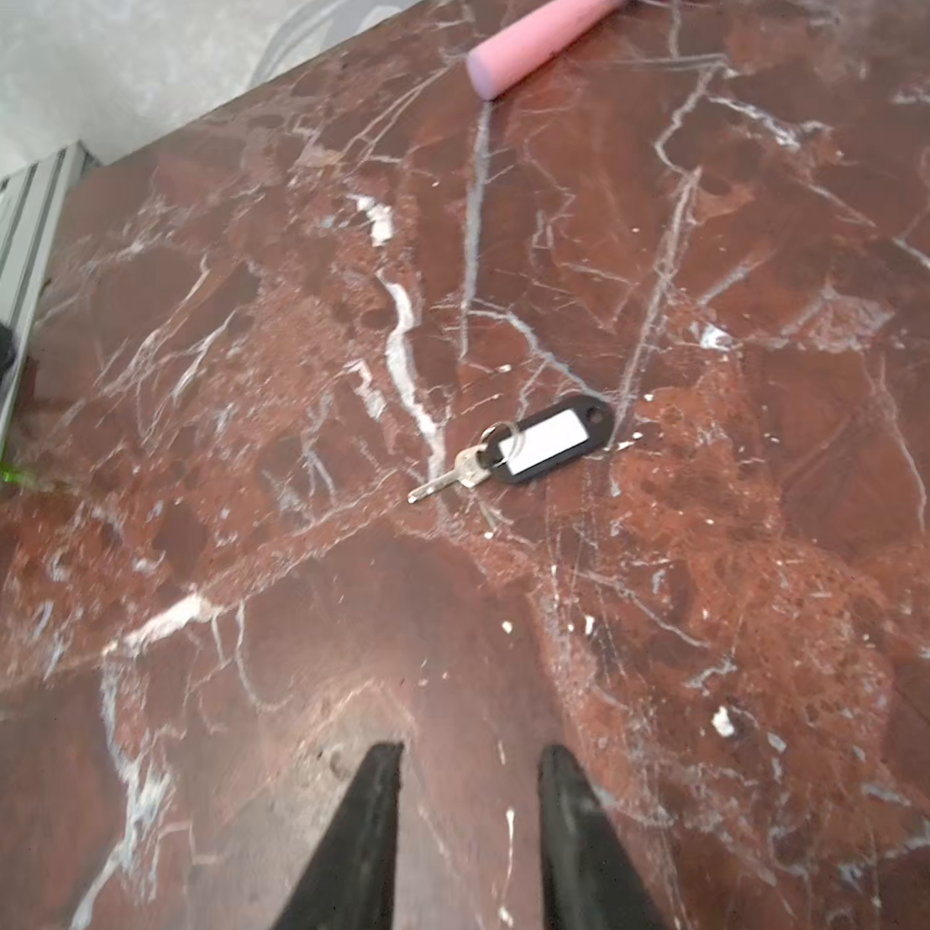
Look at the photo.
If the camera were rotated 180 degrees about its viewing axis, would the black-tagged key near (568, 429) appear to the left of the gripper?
yes

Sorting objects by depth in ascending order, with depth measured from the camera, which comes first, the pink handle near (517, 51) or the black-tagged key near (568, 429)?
the black-tagged key

